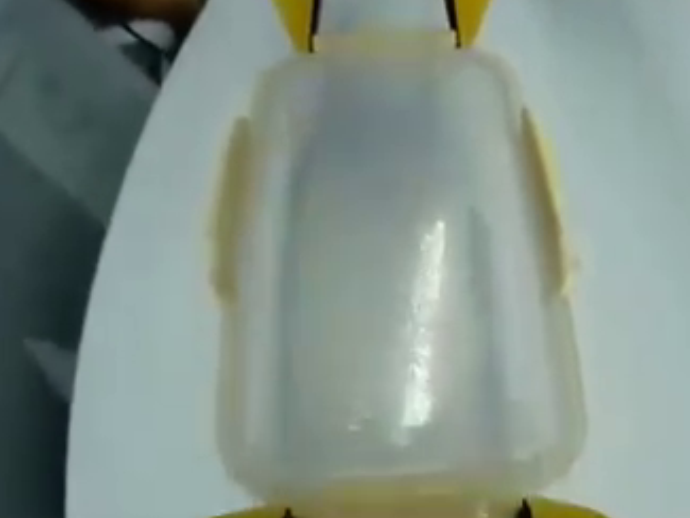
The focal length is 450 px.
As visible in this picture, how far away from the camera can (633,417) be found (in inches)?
7.75

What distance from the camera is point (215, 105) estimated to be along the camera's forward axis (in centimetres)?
31.3

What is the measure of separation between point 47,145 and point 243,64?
0.163 m

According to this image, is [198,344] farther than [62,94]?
No

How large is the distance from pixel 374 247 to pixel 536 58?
238 millimetres

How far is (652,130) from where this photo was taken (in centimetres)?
27.6

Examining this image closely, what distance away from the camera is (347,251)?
0.198m

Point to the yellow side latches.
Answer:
[548, 215]

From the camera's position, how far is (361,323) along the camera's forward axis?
0.184 meters

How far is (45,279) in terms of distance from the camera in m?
0.254

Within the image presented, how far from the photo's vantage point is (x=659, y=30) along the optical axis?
0.333 meters

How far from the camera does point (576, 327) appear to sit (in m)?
0.221

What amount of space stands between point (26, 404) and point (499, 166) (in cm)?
31.5

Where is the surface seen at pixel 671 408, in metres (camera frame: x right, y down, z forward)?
(0.183, 0.083, 0.195)

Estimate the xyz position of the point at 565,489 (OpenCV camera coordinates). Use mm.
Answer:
(110, 117, 187)

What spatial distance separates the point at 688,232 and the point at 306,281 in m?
0.252

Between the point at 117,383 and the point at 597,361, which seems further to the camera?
the point at 117,383
